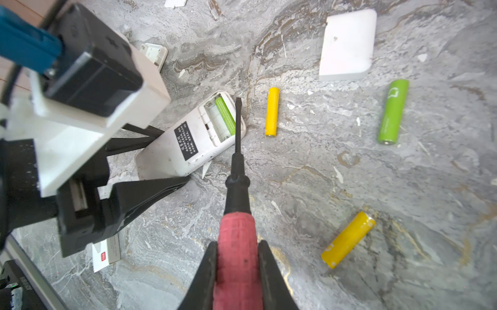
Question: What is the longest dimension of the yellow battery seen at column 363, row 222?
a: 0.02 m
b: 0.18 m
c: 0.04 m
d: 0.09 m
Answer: c

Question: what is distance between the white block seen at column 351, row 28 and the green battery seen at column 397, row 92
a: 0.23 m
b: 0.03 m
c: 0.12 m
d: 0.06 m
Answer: d

